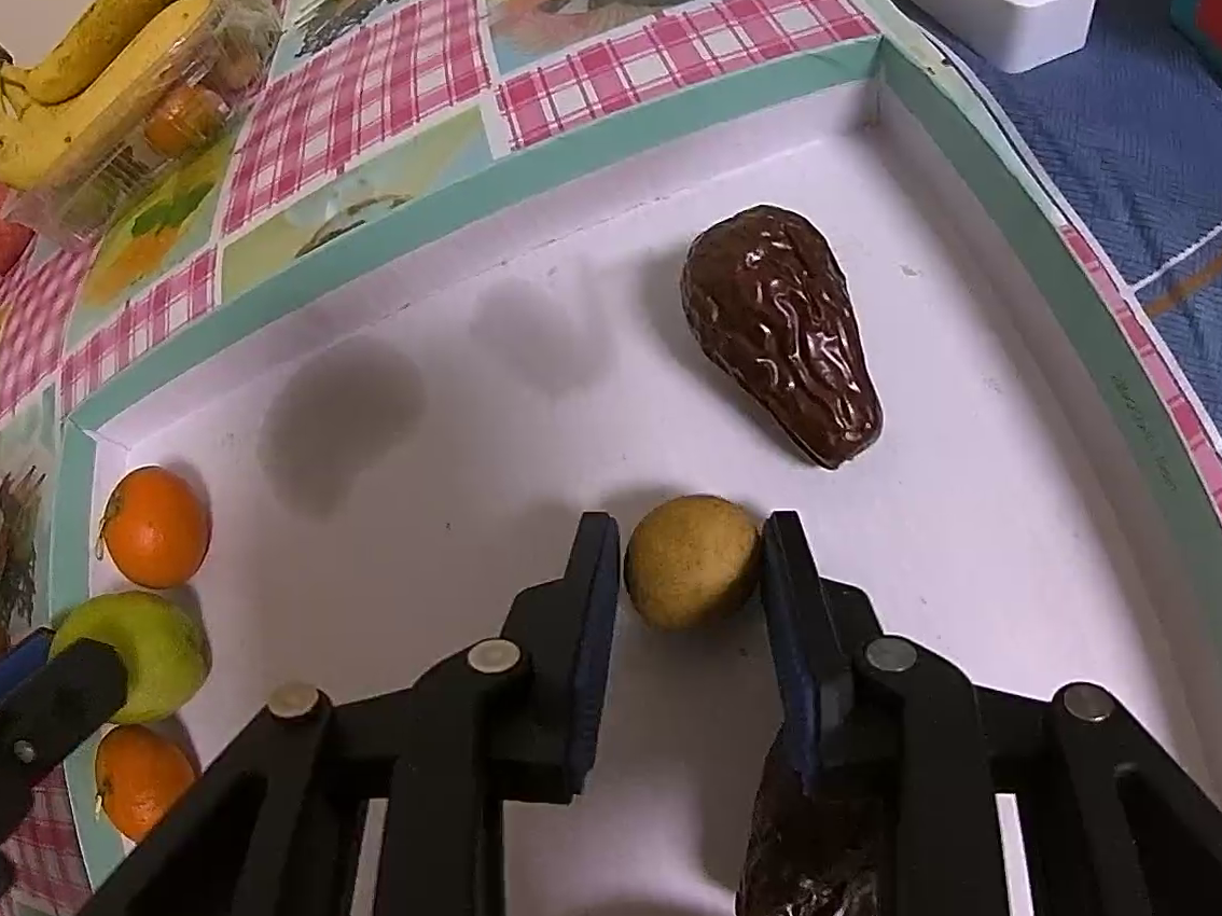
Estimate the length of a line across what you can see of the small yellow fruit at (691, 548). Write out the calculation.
Actual size ≈ 2.5 cm
Edge pixels: (687, 630), (695, 495)
Apparent size = sqrt((695 - 687)^2 + (630 - 495)^2) = 135 px
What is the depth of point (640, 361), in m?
0.157
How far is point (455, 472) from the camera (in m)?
0.153
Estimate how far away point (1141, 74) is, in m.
0.174
